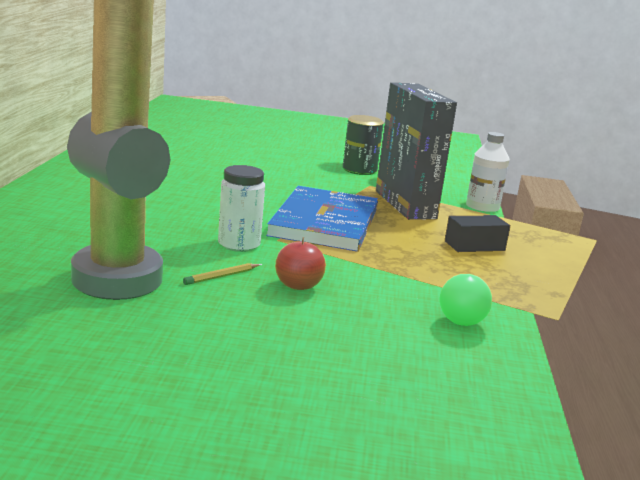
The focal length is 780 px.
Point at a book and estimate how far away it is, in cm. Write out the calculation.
Pixel: (324, 218)
Edges: (279, 210), (369, 225)
Size in pixels = √((369 - 279)² + (225 - 210)²) = 91 px
Actual size ≈ 15.0 cm
Distance from the camera = focal length · actual size / size in pixels = 780 · 15.0 / 91 = 128.6 cm
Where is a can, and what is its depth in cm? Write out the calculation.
Pixel: (362, 144)
Edges: (359, 174), (366, 115)
Size in pixels = √((366 - 359)² + (174 - 115)²) = 59 px
Actual size ≈ 12.2 cm
Distance from the camera = focal length · actual size / size in pixels = 780 · 12.2 / 59 = 161.3 cm
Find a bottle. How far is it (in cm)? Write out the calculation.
Pixel: (488, 175)
Edges: (472, 168), (505, 174)
Size in pixels = √((505 - 472)² + (174 - 168)²) = 34 px
Actual size ≈ 6.0 cm
Distance from the camera = focal length · actual size / size in pixels = 780 · 6.0 / 34 = 137.6 cm
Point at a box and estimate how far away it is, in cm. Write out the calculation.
Pixel: (477, 233)
Edges: (446, 233), (508, 233)
Size in pixels = 508 - 446 = 62 px
Actual size ≈ 10.0 cm
Distance from the camera = focal length · actual size / size in pixels = 780 · 10.0 / 62 = 125.8 cm
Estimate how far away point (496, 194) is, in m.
1.46
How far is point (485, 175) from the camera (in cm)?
144.4
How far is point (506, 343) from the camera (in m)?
0.98
